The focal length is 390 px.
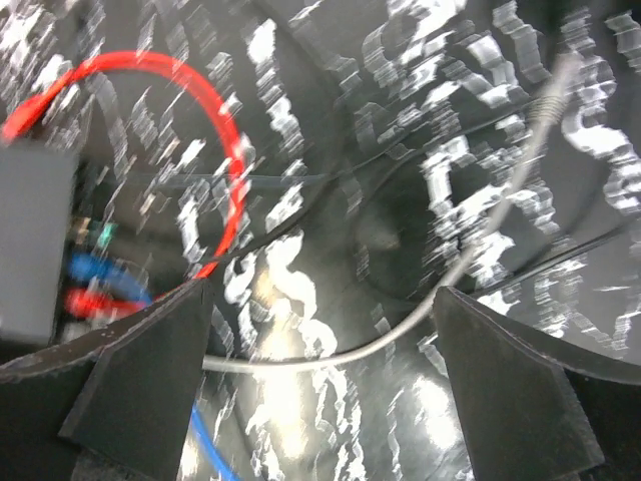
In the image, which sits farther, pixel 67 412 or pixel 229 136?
pixel 229 136

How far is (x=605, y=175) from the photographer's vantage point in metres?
0.246

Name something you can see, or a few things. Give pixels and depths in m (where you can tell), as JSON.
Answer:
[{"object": "switch", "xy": [35, 241], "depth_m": 0.306}, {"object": "grey cable", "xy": [457, 270]}, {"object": "blue plug", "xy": [101, 273], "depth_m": 0.320}, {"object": "red plug", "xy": [95, 302], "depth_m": 0.319}]

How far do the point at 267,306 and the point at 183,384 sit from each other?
0.174m

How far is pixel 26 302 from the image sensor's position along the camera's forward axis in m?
0.309

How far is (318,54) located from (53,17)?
0.770 feet

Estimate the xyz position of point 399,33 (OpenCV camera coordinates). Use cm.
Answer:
(5.2, -14.6, 27.0)

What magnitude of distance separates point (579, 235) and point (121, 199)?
338 mm

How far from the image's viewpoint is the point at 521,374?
82 mm

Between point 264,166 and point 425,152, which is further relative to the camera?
point 264,166

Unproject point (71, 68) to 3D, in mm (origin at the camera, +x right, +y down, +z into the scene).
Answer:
(-212, -147, 325)

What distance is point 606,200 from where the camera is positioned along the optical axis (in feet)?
0.809

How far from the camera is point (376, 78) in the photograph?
0.274 m

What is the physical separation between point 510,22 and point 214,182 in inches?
9.18

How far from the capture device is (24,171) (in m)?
0.306

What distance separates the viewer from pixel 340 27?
0.278 metres

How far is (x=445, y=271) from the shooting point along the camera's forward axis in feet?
0.879

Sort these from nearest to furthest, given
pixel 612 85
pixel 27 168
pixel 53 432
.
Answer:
pixel 53 432, pixel 612 85, pixel 27 168
